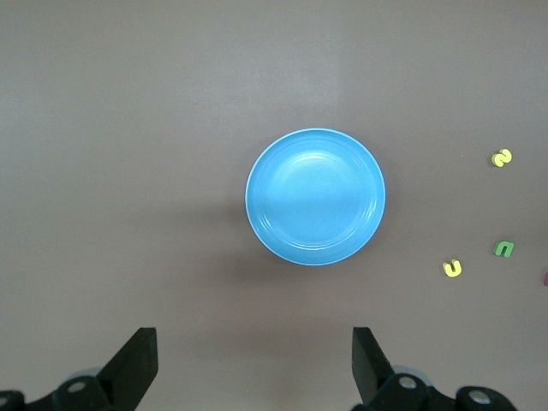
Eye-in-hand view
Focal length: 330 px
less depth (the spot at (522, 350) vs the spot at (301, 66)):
spot at (301, 66)
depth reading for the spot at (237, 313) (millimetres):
524
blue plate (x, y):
(314, 197)
